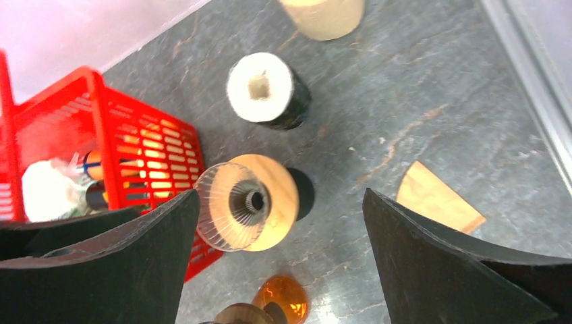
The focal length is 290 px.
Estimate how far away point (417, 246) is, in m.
0.09
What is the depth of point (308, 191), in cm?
48.1
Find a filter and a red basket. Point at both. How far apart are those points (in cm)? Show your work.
Filter: at (233, 192), depth ≈ 35.6 cm
Red basket: at (80, 117), depth ≈ 44.8 cm
Gap in the image plane ≈ 27.5 cm
Depth gap = 44.8 − 35.6 = 9.2 cm
Total distance = √(gap in the image plane² + depth gap²) = √(27.5² + 9.2²) = 29.0 cm
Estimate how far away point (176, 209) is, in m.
0.12
